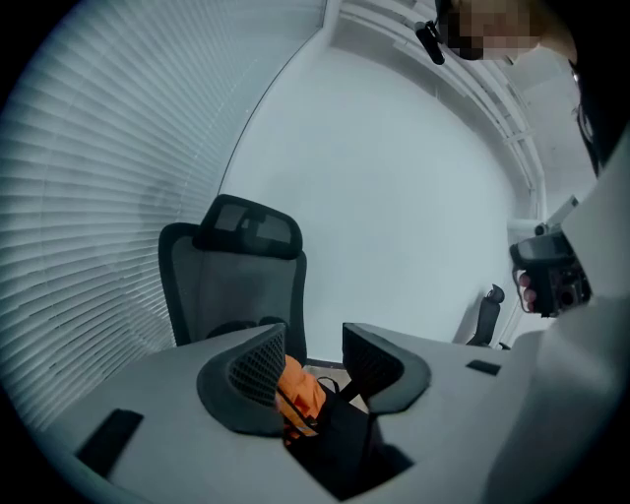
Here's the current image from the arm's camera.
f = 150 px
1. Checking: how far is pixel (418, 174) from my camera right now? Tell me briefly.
Its depth is about 815 mm.
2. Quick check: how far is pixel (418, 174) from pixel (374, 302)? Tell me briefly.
It comes to 935 mm.
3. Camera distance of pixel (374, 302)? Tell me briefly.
It's about 972 mm away.
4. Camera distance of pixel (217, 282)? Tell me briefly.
Estimated at 381 mm.
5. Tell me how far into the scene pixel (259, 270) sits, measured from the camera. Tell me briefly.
The camera is 493 mm from pixel (259, 270).
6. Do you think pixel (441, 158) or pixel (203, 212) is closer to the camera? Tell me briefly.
It's pixel (203, 212).
